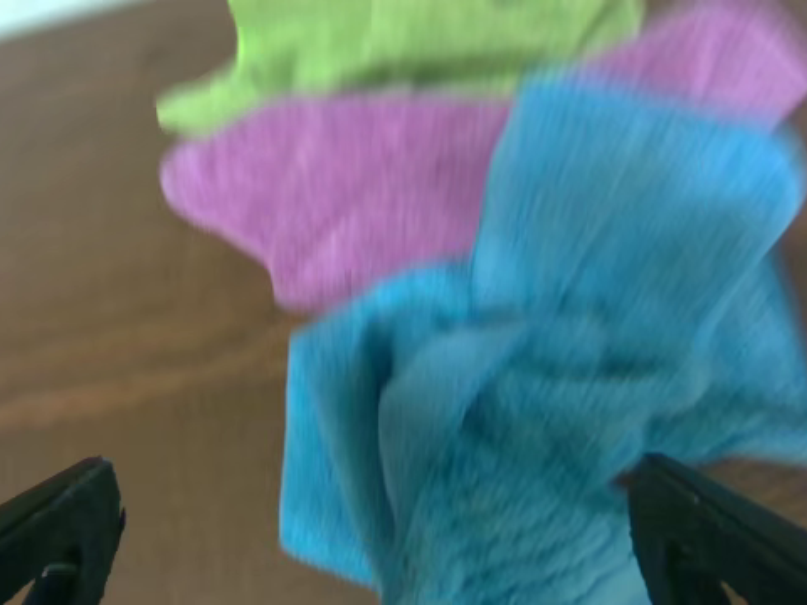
1. What's the straight-line gap from fingertip to the blue cloth at pixel x=564, y=353?
[A] 0.9 inches
[B] 4.1 inches
[C] 1.5 inches
[D] 2.4 inches
[B] 4.1 inches
